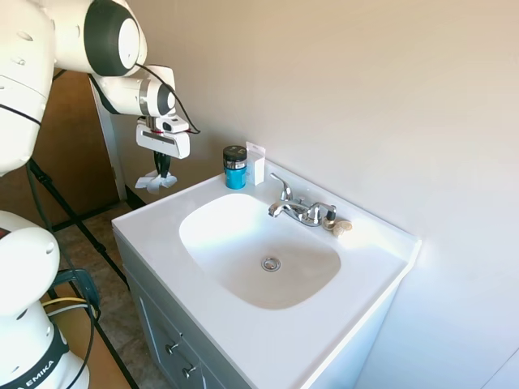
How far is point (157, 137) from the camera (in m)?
0.979
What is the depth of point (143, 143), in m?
1.019
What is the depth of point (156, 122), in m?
0.924
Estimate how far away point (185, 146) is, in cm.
94.9
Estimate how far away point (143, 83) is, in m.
0.816
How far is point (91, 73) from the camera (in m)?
0.683
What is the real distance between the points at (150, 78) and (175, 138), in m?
0.174
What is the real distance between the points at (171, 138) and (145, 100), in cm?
15.8
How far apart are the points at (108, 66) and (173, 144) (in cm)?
50.5
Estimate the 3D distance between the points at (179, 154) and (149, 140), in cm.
13.0
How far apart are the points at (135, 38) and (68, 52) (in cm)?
8.9
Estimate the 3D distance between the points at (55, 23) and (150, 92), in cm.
40.1
